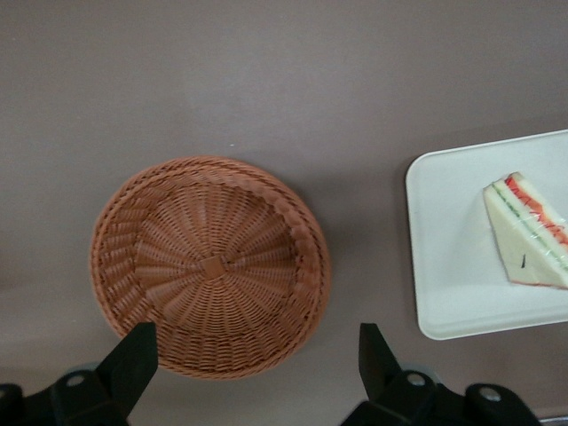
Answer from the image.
Prompt: Point to the reddish-brown wicker basket. It may not be in the frame, in which case answer "None".
Response: (209,267)

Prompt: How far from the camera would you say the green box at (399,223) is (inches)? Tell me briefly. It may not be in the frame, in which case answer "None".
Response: None

Prompt: Find the sandwich. Give the pixel, then the depth in inches. It may not be in the frame, in which case answer "None".
Response: (528,234), 15.7 inches

